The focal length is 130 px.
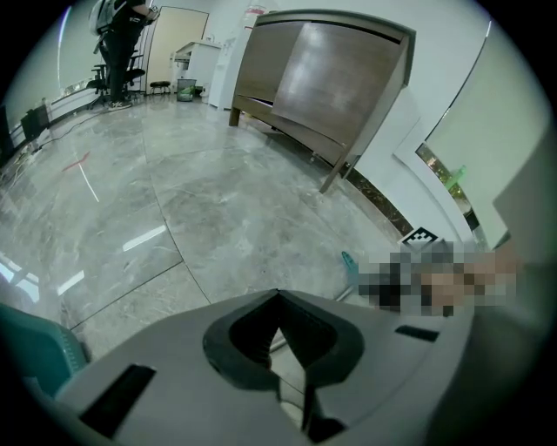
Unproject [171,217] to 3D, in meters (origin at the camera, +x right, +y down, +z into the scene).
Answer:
(-0.248, -0.018, 0.258)

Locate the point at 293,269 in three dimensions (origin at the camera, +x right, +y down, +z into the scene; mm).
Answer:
(39, 105, 298)

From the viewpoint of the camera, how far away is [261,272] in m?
0.267

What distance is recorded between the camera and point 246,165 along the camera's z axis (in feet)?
1.618

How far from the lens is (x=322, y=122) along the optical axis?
1.362ft

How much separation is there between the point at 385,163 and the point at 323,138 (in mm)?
556

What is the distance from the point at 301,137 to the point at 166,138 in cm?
62.5

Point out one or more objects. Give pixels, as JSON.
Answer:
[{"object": "pan", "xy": [35, 348]}]

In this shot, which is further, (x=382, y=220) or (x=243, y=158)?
(x=382, y=220)

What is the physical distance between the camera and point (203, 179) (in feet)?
1.203

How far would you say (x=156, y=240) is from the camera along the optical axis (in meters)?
0.216

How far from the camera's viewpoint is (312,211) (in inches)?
18.25

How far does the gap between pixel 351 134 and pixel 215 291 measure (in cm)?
61.5

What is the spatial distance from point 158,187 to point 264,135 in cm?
79.7

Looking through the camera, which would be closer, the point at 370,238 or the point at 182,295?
the point at 182,295

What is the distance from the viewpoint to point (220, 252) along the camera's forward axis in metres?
0.260

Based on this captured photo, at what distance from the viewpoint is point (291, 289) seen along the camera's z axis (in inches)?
10.46

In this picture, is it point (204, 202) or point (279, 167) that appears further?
point (279, 167)
